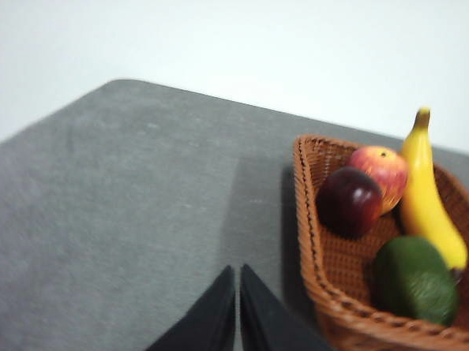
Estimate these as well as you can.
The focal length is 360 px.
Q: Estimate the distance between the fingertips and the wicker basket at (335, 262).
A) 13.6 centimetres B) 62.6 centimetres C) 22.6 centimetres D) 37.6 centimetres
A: C
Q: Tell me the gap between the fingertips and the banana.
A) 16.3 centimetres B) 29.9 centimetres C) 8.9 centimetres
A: B
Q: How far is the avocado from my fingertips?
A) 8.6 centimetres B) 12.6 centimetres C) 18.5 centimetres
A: C
